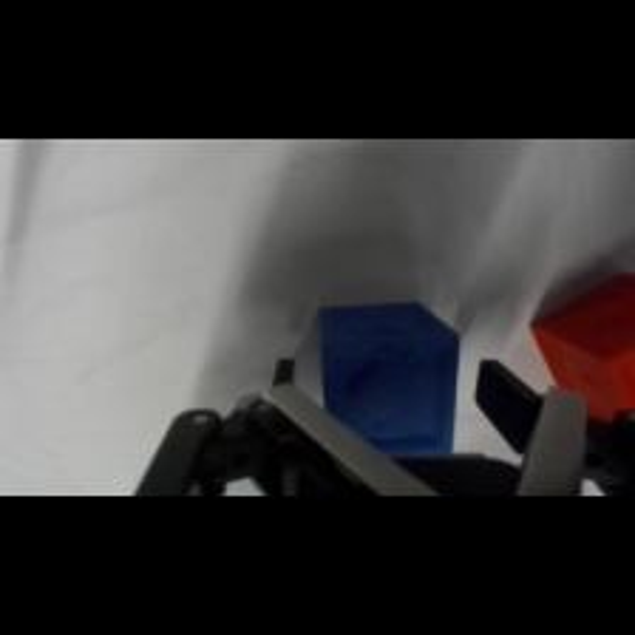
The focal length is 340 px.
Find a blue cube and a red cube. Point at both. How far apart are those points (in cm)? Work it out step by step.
Blue cube: at (389, 372), depth ≈ 14.0 cm
Red cube: at (588, 344), depth ≈ 15.2 cm
Offset in the image plane ≈ 9.1 cm
Depth offset = 15.2 − 14.0 = 1.2 cm
Distance = √(offset in the image plane² + depth offset²) = √(9.1² + 1.2²) = 9.2 cm
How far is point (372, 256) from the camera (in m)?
0.177
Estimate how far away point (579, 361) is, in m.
0.159
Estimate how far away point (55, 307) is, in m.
0.181
